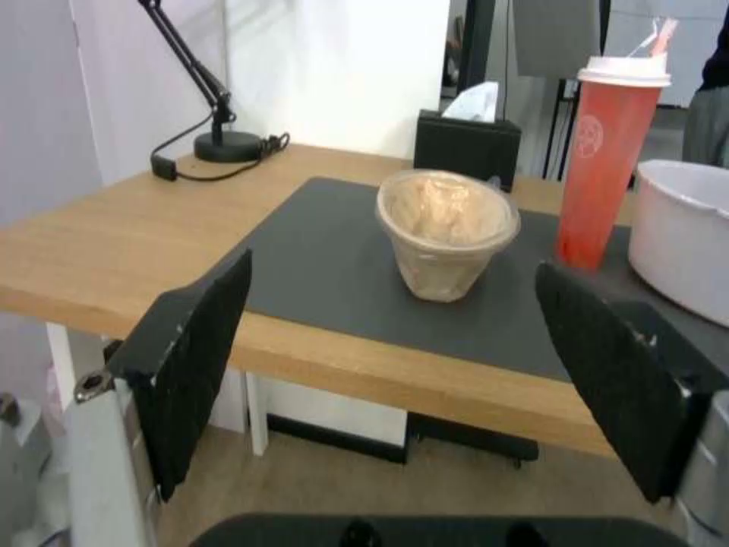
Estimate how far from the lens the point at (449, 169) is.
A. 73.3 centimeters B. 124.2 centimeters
A.
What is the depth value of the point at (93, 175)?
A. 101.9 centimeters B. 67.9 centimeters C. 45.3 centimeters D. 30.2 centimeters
A.
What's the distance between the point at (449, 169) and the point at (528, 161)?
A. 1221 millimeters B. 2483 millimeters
B.
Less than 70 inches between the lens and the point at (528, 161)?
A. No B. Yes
A.
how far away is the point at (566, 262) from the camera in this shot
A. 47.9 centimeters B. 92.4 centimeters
A.
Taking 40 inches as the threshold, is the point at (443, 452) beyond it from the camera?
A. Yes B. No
A.
